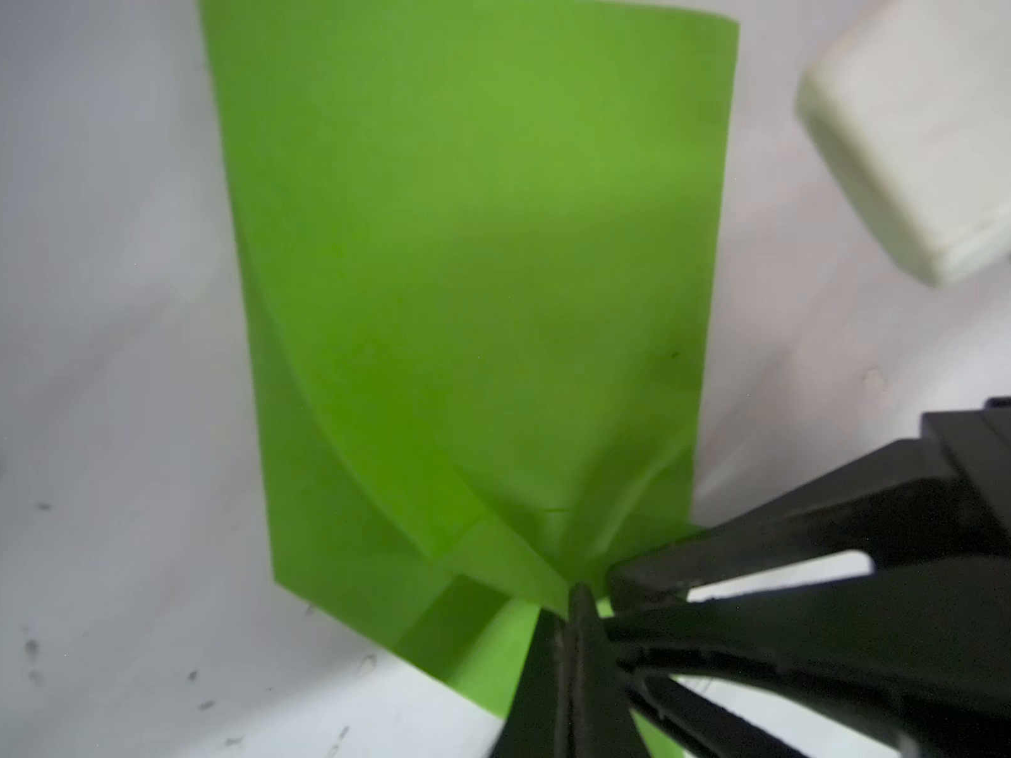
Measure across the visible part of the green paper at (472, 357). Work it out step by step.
Real size ≈ 9.8 cm
Opposite edges: (252, 357), (703, 357)
Apparent size = 703 - 252 = 451 px
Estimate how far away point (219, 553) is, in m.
0.09
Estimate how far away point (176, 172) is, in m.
0.07
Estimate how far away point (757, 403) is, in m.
0.12
